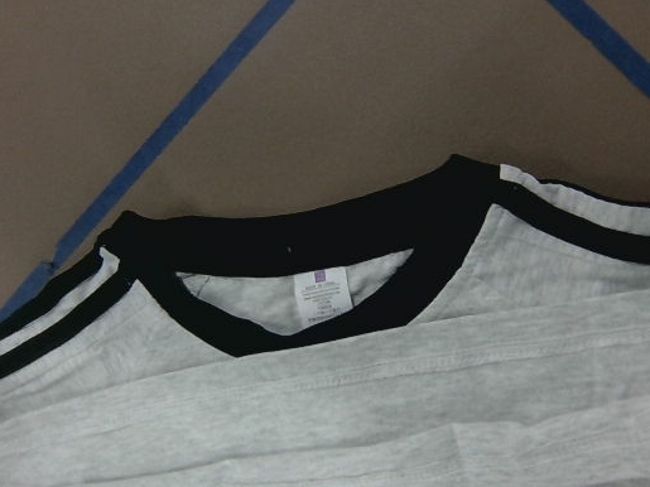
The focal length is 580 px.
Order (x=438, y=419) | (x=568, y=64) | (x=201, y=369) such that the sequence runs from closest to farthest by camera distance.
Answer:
(x=568, y=64)
(x=438, y=419)
(x=201, y=369)

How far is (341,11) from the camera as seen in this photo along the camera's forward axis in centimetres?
26.5

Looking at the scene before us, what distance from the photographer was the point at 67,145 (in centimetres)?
30.2

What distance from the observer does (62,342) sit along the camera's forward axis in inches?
12.19

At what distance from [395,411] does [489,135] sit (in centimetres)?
13.2

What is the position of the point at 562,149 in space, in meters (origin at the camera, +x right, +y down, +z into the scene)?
(0.101, -0.040, 0.245)

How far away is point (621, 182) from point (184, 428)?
0.233 meters

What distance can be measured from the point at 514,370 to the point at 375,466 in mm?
79

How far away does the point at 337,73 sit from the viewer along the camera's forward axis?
10.52 inches

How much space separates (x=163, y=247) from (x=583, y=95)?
0.206 m

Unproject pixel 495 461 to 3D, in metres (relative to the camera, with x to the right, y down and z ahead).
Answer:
(0.076, 0.097, 0.259)

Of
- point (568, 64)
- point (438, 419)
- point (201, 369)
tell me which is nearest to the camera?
point (568, 64)

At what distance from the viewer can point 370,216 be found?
0.877ft

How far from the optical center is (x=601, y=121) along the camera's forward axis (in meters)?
0.241

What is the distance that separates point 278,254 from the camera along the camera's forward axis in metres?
0.279

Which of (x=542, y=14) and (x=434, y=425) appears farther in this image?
(x=434, y=425)

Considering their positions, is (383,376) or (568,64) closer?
(568,64)

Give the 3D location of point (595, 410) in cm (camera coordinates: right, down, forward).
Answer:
(11.6, 7.2, 24.8)

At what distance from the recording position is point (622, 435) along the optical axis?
0.805 feet

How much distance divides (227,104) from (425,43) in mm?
97

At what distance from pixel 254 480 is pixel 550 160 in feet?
0.662

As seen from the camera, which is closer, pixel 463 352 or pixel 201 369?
pixel 463 352

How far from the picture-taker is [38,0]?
301mm
